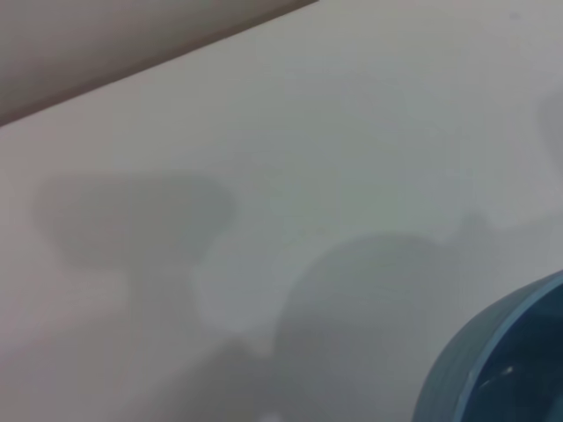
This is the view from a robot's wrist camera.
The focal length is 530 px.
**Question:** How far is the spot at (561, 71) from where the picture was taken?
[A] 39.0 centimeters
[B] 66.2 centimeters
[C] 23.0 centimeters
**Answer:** A

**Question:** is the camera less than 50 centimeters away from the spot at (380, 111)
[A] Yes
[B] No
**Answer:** A

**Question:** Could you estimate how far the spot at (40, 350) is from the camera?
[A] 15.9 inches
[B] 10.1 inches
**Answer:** B

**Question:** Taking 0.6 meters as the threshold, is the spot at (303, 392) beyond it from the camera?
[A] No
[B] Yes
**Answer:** A

